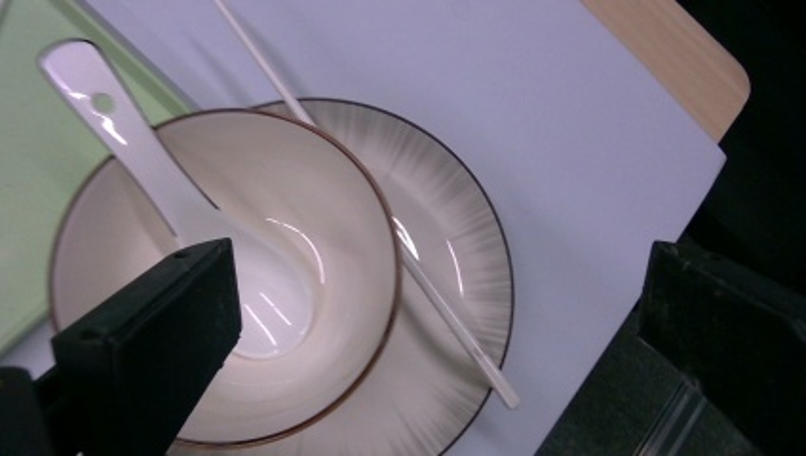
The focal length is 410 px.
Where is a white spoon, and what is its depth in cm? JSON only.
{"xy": [276, 293], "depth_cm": 18.1}
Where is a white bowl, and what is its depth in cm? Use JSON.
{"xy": [276, 173], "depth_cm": 18.1}
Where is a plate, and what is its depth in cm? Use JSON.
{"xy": [407, 413], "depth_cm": 19.9}
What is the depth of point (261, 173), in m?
0.18
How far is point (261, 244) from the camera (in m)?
0.17
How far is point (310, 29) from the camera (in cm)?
24.2
